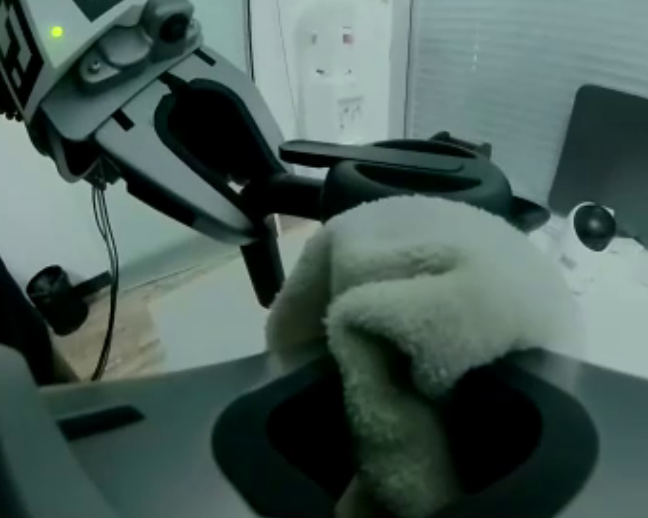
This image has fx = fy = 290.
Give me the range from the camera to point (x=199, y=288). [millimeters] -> 401 mm
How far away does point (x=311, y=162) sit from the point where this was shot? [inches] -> 5.6 in
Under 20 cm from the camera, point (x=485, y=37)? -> no
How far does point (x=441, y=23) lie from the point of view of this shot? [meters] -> 0.424 m
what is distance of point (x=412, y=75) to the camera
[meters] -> 0.541 m
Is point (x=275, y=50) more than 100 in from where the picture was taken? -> no
